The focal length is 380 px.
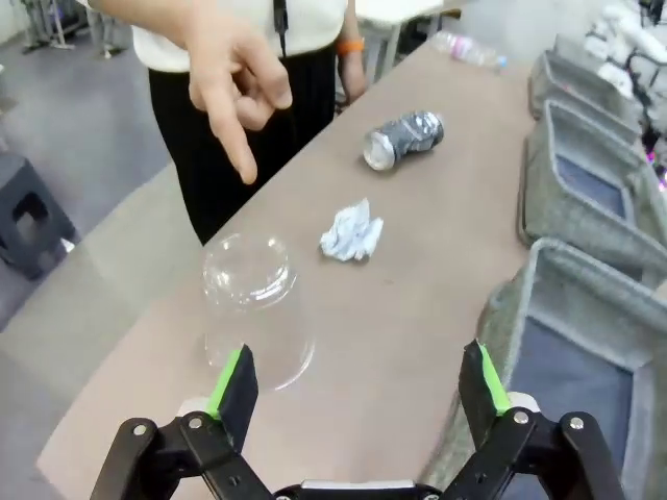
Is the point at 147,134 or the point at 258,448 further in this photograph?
the point at 147,134

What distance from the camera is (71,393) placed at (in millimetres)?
1029

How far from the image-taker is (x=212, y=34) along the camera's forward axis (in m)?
0.259

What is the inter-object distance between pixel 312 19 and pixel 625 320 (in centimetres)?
55.1

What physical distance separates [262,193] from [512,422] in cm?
36.6

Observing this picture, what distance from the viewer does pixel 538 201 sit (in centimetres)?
38.3

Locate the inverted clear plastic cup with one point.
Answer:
[255,301]

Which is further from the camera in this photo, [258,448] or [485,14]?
[485,14]

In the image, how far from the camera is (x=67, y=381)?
1.051 meters

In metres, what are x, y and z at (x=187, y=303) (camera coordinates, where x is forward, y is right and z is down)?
(0.316, -0.134, 0.043)

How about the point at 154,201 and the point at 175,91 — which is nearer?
the point at 175,91

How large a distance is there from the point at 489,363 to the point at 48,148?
2.609 m

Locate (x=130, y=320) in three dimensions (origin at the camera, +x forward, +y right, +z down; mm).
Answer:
(1241, -764, 239)

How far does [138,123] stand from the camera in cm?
199.2

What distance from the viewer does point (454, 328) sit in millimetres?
328

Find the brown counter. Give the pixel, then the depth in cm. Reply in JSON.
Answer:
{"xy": [428, 259], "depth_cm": 37.6}

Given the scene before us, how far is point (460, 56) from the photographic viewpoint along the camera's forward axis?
747mm

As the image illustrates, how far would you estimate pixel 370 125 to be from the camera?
0.521 meters

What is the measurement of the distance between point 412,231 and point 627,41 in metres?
1.767
